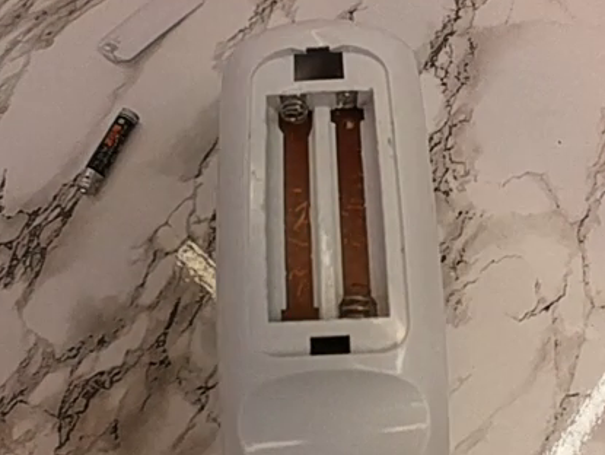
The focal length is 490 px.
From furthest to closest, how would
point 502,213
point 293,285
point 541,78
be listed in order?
point 541,78, point 502,213, point 293,285

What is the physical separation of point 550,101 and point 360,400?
0.675 ft

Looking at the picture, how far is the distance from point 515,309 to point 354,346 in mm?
130

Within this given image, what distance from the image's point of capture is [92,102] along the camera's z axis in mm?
229

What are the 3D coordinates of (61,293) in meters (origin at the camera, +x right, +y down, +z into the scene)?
(-0.104, 0.027, 0.195)

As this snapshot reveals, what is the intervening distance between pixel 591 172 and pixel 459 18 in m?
0.11

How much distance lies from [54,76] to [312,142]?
0.21 m

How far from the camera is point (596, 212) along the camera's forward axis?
20.0 centimetres

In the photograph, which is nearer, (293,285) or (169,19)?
(293,285)

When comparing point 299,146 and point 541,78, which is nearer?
point 299,146

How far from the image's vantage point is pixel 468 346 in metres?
0.18

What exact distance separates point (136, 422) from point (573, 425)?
0.578 ft

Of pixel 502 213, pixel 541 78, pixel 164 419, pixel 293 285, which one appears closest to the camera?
pixel 293 285

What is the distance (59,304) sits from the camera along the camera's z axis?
0.633 feet

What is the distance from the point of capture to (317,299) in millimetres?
88

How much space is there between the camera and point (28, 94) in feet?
0.77

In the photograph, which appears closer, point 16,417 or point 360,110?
point 360,110

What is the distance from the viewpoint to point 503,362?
0.18 metres

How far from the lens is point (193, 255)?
0.650 feet

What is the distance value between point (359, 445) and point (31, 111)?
23.8 centimetres

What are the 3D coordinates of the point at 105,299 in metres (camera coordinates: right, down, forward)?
(-0.082, 0.029, 0.193)

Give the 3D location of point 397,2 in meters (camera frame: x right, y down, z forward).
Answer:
(0.049, -0.123, 0.246)

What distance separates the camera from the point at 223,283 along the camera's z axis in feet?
0.30
